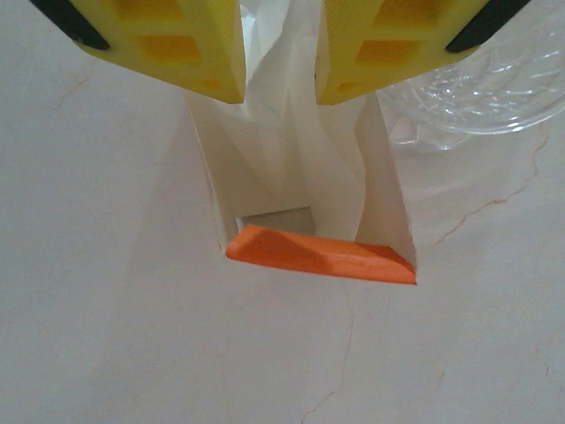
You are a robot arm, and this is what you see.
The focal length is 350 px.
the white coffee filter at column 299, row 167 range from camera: 0.223 metres
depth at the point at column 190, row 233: 0.230 metres
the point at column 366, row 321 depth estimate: 0.219 metres
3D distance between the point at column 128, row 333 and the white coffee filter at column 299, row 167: 0.162 metres
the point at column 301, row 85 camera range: 0.221 metres
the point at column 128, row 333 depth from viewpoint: 0.236 metres
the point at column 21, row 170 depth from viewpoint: 0.242 metres
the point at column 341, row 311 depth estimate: 0.220 metres
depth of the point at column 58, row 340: 0.241 metres
